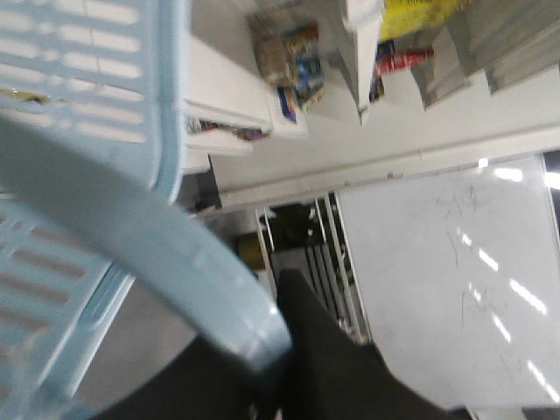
Operator: Is the surface at <426, 349> farther from the camera than the handle @ <157, 254>, or is it the other way around?
Robot: The surface at <426, 349>.
Operator: Can you tell how far the slotted basket wall @ <105, 105> is from the camera in inches?
Robot: 10.5 in.
Operator: What is the direct line distance between the slotted basket wall @ <105, 105> and the handle @ <157, 254> in inches?
Robot: 8.7 in.
Operator: I'd like to know which is nearer the camera: the surface at <57, 121> or the surface at <390, 376>.
Robot: The surface at <390, 376>.
Operator: Taking the surface at <74, 215> as the reference, how far behind it is the surface at <388, 254> in depth in inches?
Robot: 76.6 in.
Operator: Estimate depth: the surface at <475, 347>. Use inches.
Robot: 79.2 in.
Operator: Camera-to-surface at <65, 22> range in inches?
Robot: 9.9 in.
